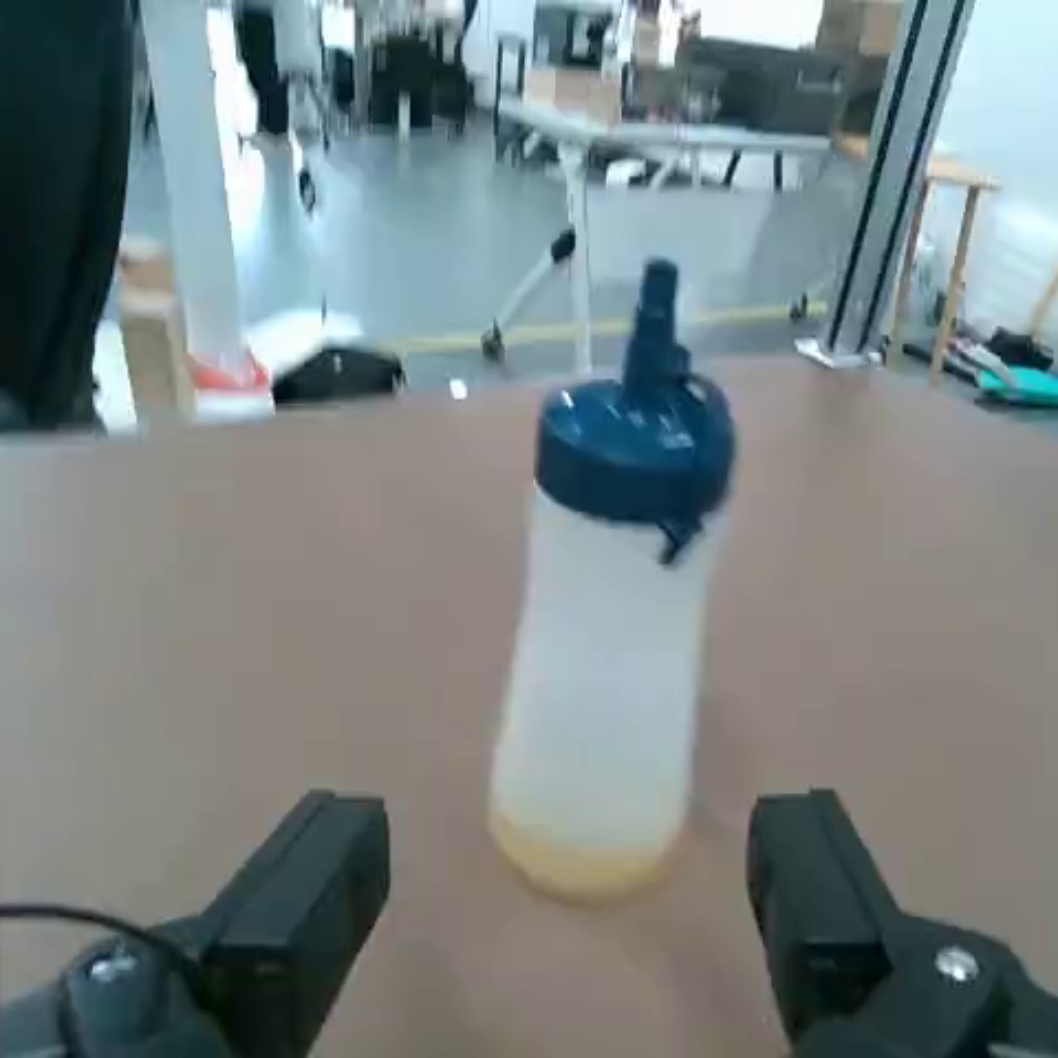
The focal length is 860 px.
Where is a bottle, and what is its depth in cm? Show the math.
Location: (589, 783)
Edges: (528, 567), (707, 591)
Size in the image = sqrt((707 - 528)**2 + (591 - 567)**2) = 181 px
True size ~ 5.1 cm
Distance from the camera = focal length * true size / size in the image = 860 * 5.1 / 181 = 24.2 cm
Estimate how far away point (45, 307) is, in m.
0.755
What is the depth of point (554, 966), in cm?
25.8
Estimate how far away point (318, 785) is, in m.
0.305
